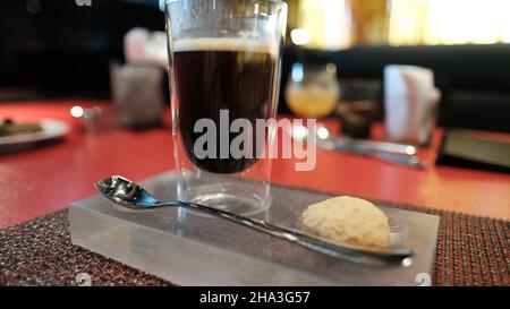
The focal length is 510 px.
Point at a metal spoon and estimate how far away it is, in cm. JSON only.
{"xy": [146, 200], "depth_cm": 25.7}
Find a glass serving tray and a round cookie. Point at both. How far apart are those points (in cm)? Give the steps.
Glass serving tray: at (239, 247), depth: about 21.1 cm
Round cookie: at (349, 222), depth: about 22.1 cm
Difference in the image plane: about 4.8 cm
Depth difference = 22.1 - 21.1 = 1.0 cm
Distance = sqrt(difference in the image plane^2 + depth difference^2) = sqrt(4.8^2 + 1.0^2) = 4.9 cm
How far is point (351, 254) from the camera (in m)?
0.204
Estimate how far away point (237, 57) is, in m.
0.276
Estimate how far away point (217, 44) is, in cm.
27.4
